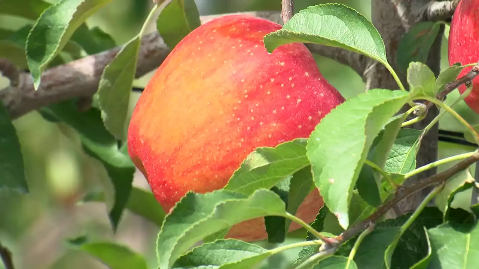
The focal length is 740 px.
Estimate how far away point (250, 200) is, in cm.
22.4
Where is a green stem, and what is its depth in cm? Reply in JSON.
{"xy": [439, 163], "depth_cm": 24.7}
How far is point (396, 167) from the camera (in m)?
0.27
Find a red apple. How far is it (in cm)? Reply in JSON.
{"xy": [225, 110], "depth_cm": 28.8}
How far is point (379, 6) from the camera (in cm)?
37.8
